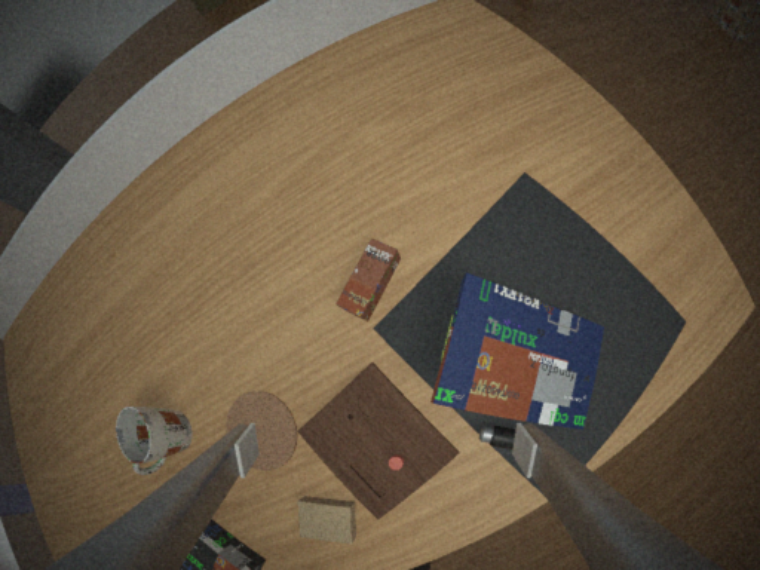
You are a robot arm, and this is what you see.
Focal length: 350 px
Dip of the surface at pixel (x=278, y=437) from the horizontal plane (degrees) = 0
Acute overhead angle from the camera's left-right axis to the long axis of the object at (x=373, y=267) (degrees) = 62
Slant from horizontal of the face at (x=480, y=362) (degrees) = 25
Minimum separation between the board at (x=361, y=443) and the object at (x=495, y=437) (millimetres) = 26
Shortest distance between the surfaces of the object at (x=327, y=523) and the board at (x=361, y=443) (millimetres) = 8
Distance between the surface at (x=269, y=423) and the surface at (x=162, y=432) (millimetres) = 143
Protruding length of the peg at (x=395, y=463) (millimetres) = 12
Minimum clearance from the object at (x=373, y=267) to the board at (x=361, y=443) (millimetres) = 47
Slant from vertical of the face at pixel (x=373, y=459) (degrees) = 89
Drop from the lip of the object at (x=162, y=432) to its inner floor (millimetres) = 84
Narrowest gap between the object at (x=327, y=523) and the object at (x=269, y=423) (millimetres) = 46
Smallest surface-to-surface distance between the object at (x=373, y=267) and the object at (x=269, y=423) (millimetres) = 137
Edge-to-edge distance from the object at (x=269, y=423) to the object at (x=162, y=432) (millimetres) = 65
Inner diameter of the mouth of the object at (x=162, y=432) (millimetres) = 70
